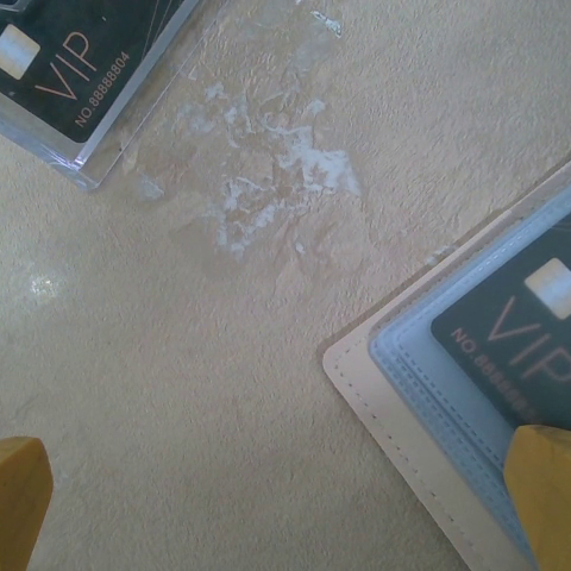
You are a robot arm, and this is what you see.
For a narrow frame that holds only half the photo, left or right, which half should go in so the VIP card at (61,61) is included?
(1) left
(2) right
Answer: (1) left
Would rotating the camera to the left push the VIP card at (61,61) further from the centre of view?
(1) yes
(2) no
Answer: (2) no
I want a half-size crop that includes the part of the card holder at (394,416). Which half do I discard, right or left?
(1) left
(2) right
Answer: (1) left
